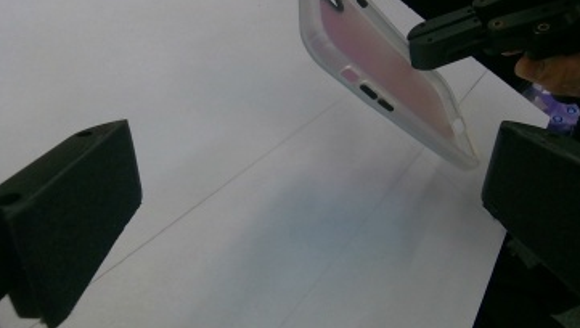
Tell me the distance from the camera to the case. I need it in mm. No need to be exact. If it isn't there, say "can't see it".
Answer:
It's roughly 183 millimetres from the lens.
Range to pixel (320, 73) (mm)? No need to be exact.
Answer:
Roughly 357 millimetres from the viewpoint.
